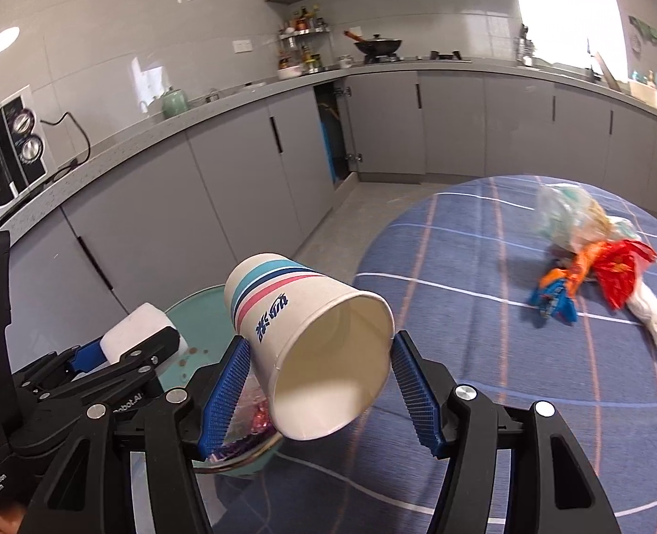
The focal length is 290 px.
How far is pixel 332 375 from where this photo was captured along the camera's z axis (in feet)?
0.444

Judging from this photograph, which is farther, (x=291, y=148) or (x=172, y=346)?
(x=291, y=148)

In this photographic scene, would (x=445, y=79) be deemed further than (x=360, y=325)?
Yes

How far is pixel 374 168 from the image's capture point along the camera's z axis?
5.994ft

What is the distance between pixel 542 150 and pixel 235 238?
66.74 inches

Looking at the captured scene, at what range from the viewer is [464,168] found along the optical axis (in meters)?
1.568

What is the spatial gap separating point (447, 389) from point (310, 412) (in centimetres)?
6.9

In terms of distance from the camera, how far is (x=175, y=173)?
0.660 metres

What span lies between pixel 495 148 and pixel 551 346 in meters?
1.643

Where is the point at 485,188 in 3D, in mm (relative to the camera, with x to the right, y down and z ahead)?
(232, -114, 372)

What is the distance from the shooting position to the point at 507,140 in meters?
1.329

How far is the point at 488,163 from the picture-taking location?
1.480m

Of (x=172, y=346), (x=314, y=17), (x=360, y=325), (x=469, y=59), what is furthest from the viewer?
(x=314, y=17)

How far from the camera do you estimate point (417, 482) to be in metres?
0.127

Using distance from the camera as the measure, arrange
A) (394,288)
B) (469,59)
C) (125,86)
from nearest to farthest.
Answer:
(394,288) → (125,86) → (469,59)

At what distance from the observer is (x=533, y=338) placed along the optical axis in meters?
0.190

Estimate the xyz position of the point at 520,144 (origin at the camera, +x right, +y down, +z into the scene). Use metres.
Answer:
(1.122, -0.702, 1.300)

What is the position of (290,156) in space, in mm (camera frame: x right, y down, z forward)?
(-154, -457, 1132)

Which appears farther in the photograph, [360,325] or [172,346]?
[172,346]

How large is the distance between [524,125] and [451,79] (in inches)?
19.17

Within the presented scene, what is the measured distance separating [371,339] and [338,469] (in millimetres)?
103

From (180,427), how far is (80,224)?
627 millimetres

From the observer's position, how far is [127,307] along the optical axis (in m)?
0.582
